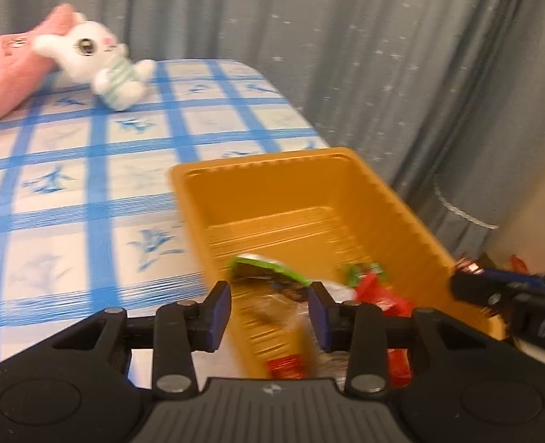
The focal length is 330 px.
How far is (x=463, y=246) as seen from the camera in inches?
49.32

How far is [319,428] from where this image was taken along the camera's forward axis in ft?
0.164

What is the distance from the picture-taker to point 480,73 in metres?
1.004

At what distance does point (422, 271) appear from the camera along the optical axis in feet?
0.973

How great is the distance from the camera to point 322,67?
882mm

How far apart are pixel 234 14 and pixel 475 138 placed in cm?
92.3

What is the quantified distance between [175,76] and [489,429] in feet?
2.186

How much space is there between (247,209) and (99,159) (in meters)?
0.204

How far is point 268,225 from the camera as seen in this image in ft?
1.177

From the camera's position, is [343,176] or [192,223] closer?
[192,223]

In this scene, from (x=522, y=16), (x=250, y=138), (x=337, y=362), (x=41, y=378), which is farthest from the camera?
(x=522, y=16)

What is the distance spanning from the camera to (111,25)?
553 mm

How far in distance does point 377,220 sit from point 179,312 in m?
0.287

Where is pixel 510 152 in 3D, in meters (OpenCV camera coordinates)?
(0.841, -0.234, 0.934)

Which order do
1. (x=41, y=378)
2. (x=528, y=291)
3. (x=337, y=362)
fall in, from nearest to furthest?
(x=41, y=378), (x=528, y=291), (x=337, y=362)

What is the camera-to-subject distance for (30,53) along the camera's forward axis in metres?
0.342

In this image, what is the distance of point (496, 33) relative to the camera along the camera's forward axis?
878mm

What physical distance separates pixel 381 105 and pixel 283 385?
1.136m

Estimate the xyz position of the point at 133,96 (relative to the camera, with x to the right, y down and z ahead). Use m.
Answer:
(-0.205, -0.181, 0.433)

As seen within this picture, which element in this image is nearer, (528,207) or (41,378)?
(41,378)

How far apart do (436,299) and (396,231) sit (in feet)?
0.266

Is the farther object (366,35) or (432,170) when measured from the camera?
(432,170)

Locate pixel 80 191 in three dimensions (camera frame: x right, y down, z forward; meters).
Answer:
(-0.217, -0.032, 0.330)
